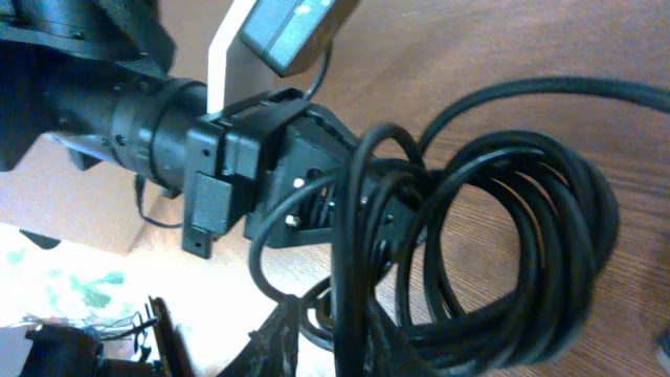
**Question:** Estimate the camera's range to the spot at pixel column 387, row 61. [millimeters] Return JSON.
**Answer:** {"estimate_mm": 388}

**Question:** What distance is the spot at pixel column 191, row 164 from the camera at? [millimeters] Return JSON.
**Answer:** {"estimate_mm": 132}

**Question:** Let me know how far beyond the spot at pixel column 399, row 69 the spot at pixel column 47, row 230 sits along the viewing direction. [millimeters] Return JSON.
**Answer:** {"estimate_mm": 413}

